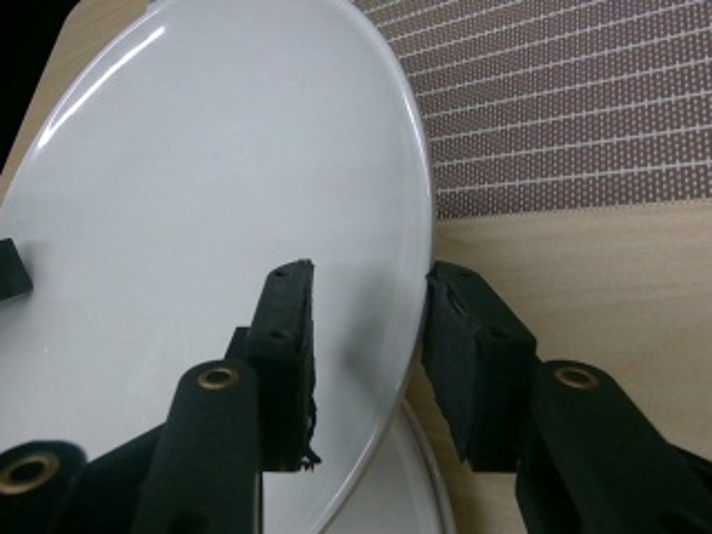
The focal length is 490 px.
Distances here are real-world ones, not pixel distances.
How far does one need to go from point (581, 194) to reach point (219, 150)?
5.14 inches

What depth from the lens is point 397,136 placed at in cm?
11.6

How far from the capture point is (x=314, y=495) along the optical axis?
9.3 cm

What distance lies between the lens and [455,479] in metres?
0.16

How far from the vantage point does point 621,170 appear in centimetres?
16.9

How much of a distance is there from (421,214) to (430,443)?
0.10 m

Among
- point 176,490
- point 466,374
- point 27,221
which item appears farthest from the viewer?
point 27,221

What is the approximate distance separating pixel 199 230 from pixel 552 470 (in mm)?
150

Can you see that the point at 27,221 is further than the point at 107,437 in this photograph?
Yes

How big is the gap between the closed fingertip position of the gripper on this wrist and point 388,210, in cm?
2.1

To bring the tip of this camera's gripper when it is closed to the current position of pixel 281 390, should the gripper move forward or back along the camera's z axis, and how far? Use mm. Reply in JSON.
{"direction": "back", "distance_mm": 41}

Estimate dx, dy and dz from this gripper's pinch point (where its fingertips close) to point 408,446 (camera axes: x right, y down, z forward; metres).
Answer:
(0.015, 0.054, 0.050)

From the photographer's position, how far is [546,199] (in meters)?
0.18

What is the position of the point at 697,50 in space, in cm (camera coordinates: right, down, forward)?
(11.5, -7.3, 17.0)

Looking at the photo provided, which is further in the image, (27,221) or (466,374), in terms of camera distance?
(27,221)

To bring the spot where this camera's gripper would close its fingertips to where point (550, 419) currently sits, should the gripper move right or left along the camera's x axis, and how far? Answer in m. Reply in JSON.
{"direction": "right", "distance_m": 0.024}

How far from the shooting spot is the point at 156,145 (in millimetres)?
191

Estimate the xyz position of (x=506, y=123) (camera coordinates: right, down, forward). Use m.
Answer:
(0.059, -0.057, 0.196)

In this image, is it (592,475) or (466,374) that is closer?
(592,475)

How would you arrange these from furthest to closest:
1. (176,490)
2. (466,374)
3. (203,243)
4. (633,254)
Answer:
(203,243) → (633,254) → (466,374) → (176,490)

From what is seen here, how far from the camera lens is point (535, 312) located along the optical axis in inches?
6.59

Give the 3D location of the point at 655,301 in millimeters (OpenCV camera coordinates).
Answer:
(90, 11, 152)

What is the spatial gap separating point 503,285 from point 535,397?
0.11 meters

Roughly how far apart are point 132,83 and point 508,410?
0.19 m

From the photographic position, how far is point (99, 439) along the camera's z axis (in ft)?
0.58

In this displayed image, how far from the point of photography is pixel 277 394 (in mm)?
72

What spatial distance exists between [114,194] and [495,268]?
0.513 ft
